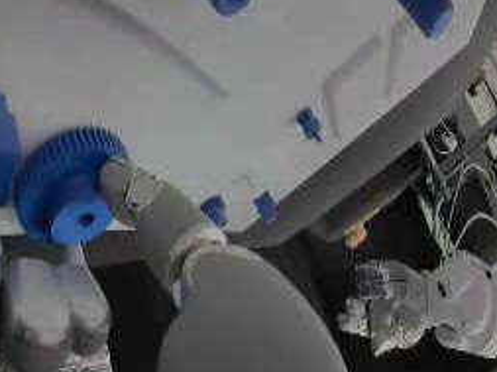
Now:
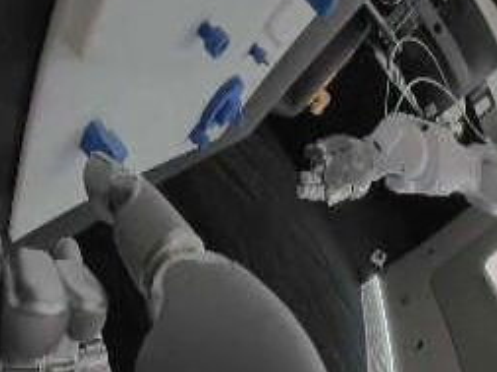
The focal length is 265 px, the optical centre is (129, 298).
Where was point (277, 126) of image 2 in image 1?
[311, 248]
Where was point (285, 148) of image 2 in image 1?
[316, 279]
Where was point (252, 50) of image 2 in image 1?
[302, 116]
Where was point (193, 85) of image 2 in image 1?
[209, 120]
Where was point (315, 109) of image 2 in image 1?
[351, 242]
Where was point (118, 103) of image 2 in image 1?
[51, 77]
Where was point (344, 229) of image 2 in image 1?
[356, 371]
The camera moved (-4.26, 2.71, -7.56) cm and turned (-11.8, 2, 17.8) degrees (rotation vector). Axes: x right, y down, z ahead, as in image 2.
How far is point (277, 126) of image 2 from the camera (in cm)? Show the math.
In image 1: (311, 248)
Lens distortion: too large to triangulate
Depth ~ 220.8 cm
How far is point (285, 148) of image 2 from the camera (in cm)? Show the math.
In image 1: (316, 279)
Lens distortion: too large to triangulate
Depth ~ 225.2 cm
